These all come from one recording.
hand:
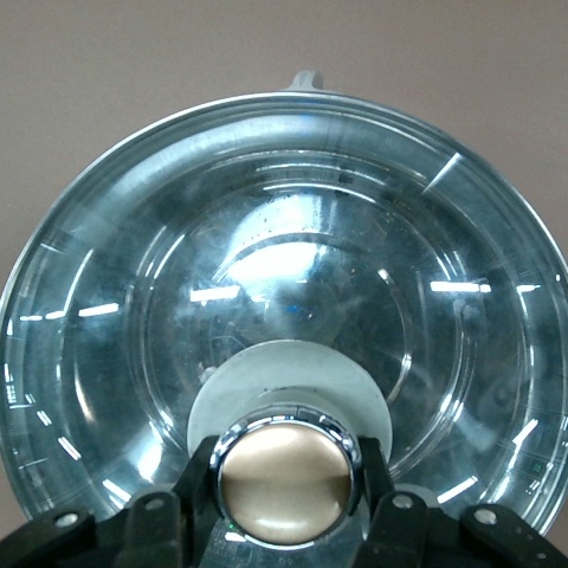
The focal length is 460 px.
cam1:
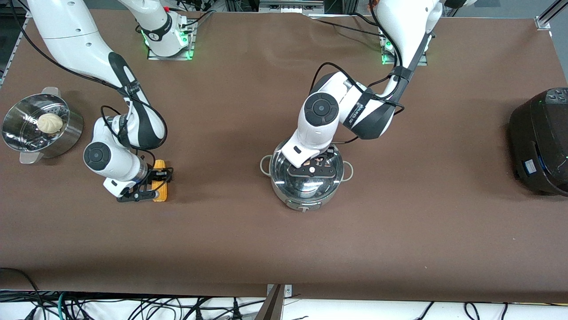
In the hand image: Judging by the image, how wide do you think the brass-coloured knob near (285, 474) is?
0.037 metres.
